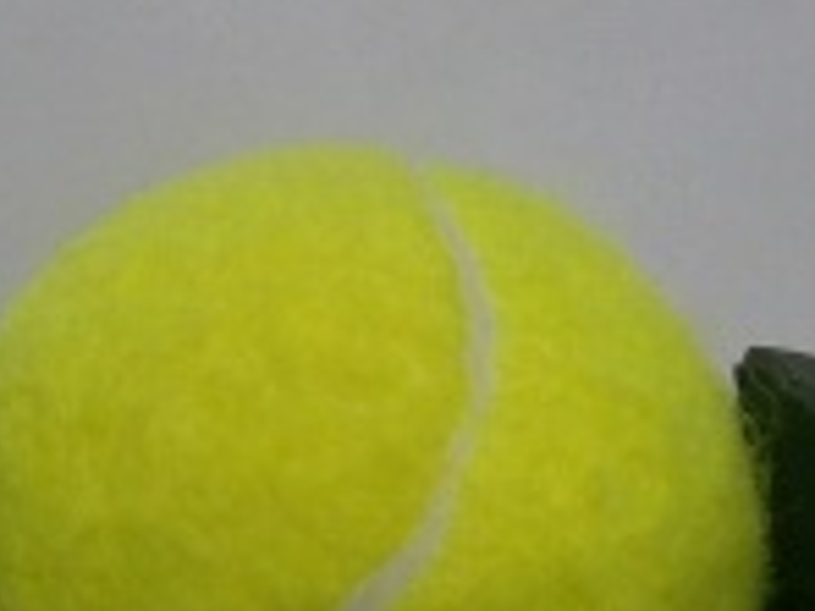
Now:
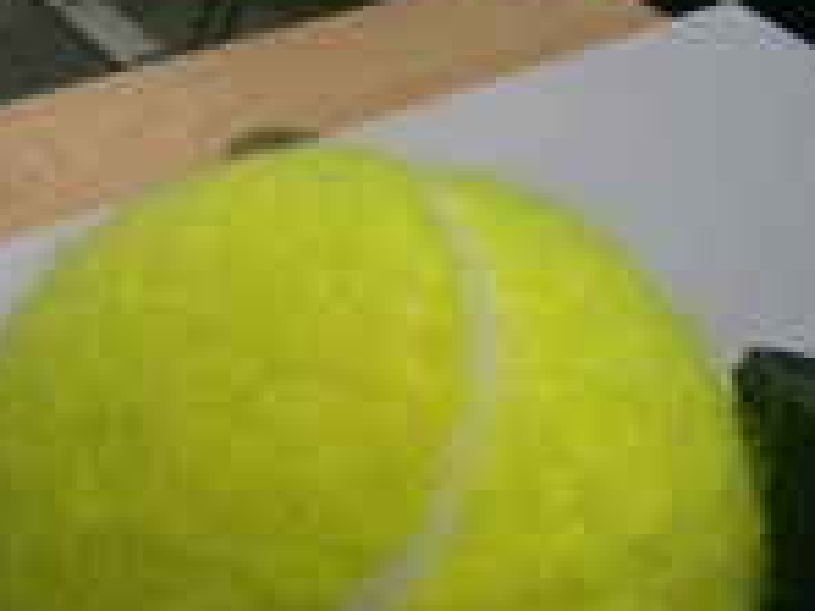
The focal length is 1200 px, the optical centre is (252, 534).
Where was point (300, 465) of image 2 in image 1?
moved
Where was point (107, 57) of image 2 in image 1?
out of view
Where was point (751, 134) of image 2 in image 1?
out of view
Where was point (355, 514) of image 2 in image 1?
moved
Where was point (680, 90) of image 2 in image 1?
out of view
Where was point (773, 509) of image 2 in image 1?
on the gripper
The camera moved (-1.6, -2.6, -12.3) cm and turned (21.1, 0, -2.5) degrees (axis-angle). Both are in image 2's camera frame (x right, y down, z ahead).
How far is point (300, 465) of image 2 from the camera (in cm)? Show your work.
Match in image 1: it moved, so can't triangulate
Depth ≈ 7.9 cm
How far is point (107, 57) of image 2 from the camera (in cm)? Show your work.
Match in image 1: out of view, so can't triangulate
Depth ≈ 177.9 cm
